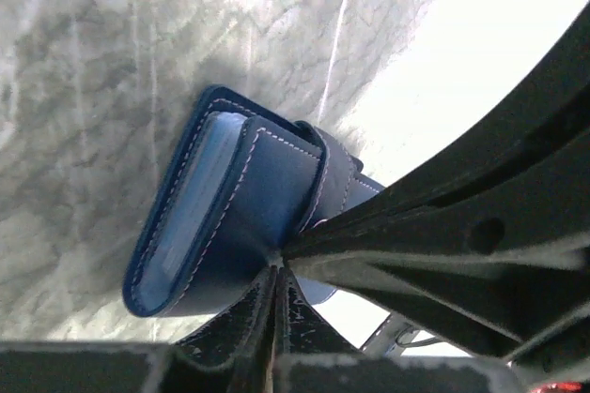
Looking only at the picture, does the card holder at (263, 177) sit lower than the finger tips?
no
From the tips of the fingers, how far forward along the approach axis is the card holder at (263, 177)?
0.3 inches
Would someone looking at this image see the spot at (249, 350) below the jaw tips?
yes
